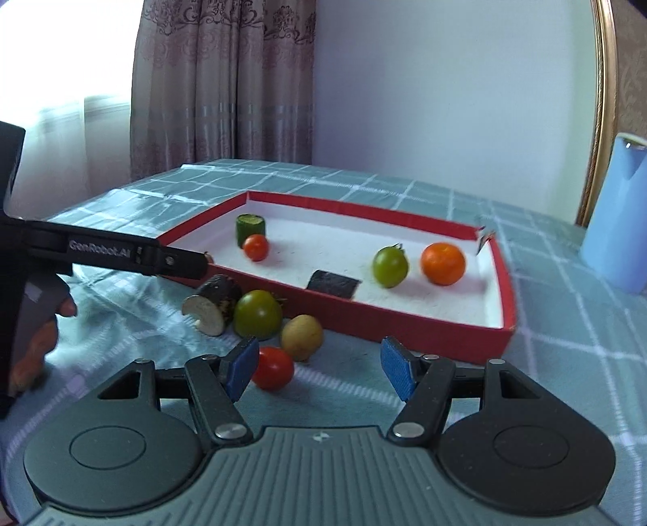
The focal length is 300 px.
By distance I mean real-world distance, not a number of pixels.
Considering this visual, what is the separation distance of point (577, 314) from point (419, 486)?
320 mm

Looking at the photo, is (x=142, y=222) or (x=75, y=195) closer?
(x=142, y=222)

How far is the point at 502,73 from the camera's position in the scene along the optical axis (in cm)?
75.9

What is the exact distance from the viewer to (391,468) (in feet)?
0.15

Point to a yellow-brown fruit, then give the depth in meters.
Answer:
(302,331), 0.178 meters

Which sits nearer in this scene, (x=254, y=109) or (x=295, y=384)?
(x=295, y=384)

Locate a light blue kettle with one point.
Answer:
(619, 210)

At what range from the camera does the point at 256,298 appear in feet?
0.65

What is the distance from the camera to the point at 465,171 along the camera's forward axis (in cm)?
101.3

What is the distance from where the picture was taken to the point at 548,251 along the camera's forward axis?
370 mm

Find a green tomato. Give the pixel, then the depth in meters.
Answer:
(257, 314), 0.192 meters

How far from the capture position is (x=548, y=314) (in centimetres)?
23.4

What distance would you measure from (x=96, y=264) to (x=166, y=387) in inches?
3.82

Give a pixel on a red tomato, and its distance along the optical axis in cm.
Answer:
[274,367], 15.7 cm

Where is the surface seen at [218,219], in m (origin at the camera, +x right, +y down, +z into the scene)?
(-0.124, -0.062, 0.355)

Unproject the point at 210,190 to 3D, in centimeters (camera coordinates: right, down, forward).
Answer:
(-20.3, -14.6, 52.2)

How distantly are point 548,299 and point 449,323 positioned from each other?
0.18 meters

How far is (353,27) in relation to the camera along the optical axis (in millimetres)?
1019

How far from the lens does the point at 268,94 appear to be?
117.2cm

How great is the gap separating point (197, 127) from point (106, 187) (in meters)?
0.40

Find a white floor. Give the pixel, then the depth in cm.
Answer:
[431, 302], 25.1 cm

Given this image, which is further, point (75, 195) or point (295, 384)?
point (75, 195)
